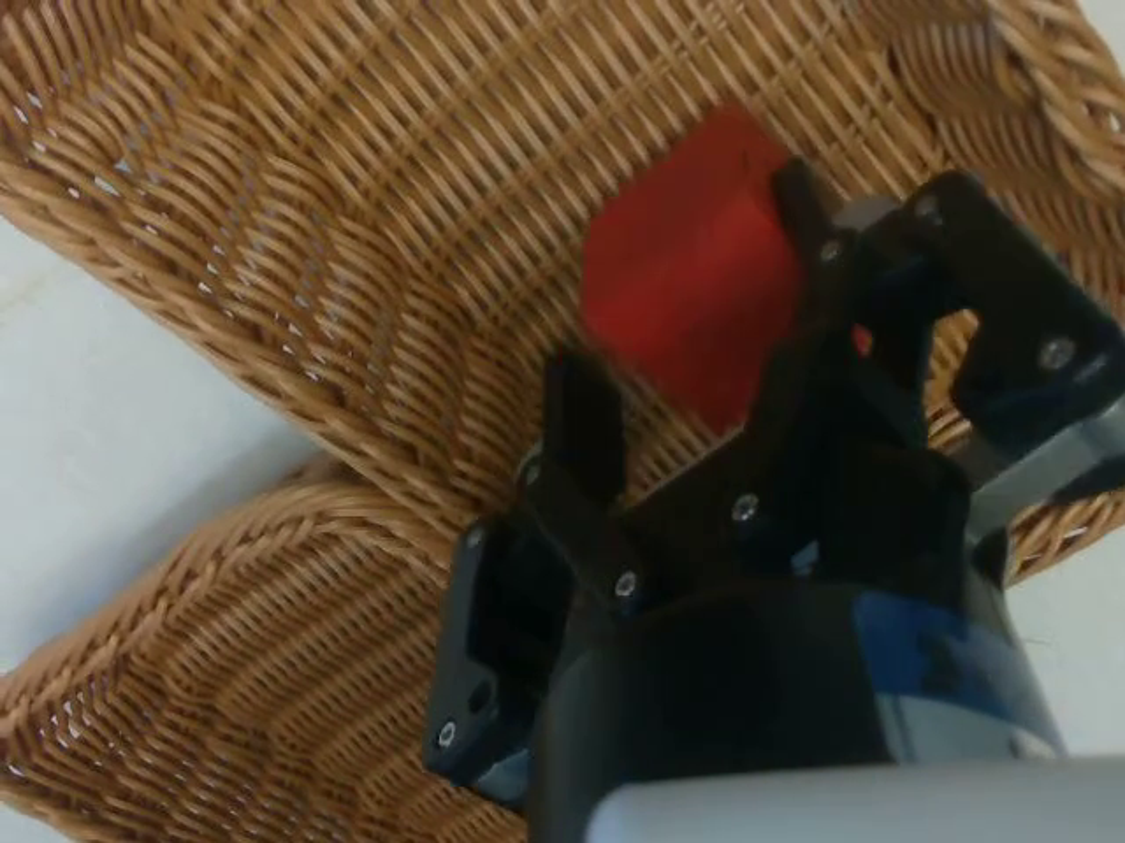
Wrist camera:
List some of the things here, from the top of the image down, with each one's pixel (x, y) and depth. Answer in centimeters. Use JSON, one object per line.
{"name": "brown wicker basket", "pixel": [371, 218], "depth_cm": 28.5}
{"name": "brown wicker basket", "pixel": [268, 680], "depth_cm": 40.6}

